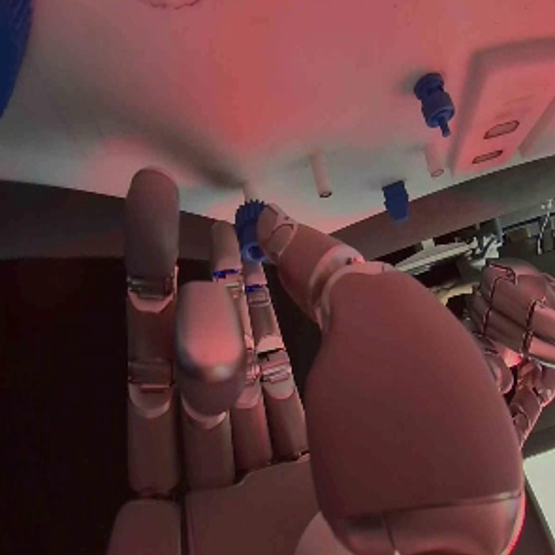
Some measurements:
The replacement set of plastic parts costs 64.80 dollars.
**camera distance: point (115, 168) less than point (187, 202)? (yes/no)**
yes

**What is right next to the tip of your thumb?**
A small ridged blue part is right next to the tip of my thumb.

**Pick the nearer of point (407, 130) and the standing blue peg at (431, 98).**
standing blue peg at (431, 98)

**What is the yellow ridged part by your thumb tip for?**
The ridged part is blue, not yellow; its purpose isn't clear.

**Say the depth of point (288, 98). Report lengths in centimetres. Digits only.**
8.9

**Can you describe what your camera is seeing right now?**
My jointed robotic hand fills much of the view, with a ridged blue part at the thumb tip. Beyond it is a pale surface with small pegs and other blue parts, lit with a reddish tint. Another robotic hand is visible at the right, and the area at the lower left is very dark.

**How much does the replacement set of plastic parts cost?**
The replacement set costs 64.80 dollars.

